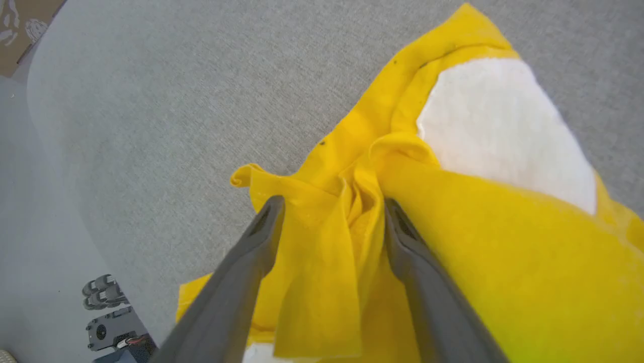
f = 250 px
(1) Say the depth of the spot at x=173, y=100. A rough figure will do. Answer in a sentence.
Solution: The spot at x=173, y=100 sits 6 inches from the camera.
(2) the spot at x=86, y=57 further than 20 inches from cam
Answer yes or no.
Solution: No
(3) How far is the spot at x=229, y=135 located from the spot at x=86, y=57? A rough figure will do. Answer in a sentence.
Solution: Going straight from the spot at x=229, y=135 to the spot at x=86, y=57 covers 7 inches.
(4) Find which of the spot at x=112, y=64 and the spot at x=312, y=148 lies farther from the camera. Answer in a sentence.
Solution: Ranking the spot at x=112, y=64 and the spot at x=312, y=148 by depth, the farther comes out as the spot at x=112, y=64.
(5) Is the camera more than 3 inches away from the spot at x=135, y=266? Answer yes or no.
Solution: Yes
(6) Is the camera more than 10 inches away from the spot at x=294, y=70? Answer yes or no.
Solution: No
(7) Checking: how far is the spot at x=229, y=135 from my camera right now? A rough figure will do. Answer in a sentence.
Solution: In camera coordinates, the spot at x=229, y=135 has a depth of 6 inches.
